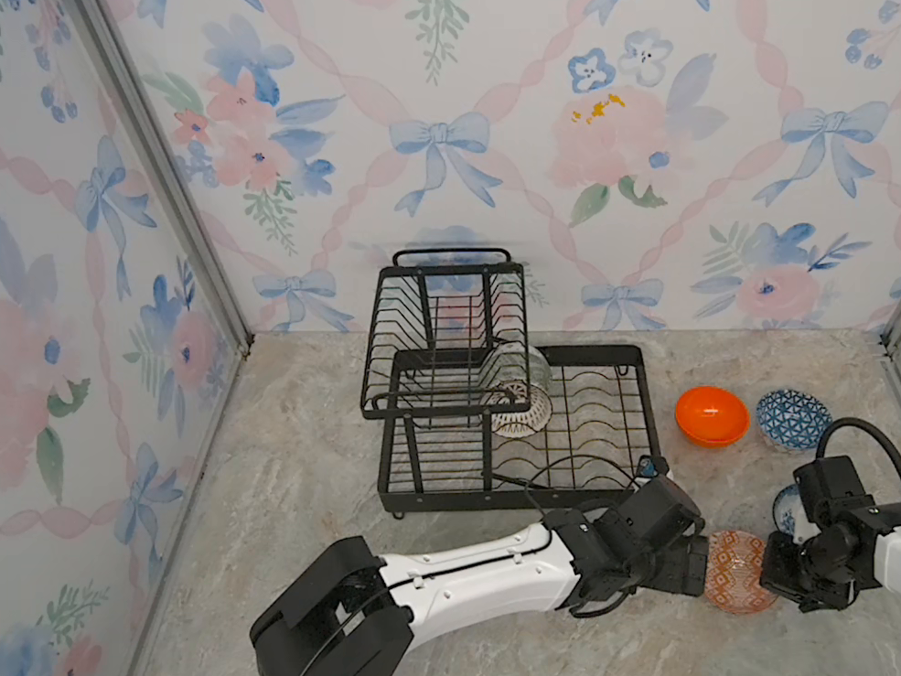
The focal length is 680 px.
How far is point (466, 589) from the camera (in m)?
0.527
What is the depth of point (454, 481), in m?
1.040
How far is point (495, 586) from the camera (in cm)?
53.1
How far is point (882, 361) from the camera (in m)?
1.213
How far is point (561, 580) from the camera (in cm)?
57.5
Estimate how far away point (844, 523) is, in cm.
66.1
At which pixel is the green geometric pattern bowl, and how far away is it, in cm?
(535, 367), 110.2 cm
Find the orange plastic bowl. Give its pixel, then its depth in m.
(710, 417), 1.068 m
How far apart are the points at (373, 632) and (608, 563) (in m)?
0.234
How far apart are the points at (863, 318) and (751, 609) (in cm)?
62.8
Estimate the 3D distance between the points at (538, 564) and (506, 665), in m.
0.361
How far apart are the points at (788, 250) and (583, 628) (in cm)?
68.9
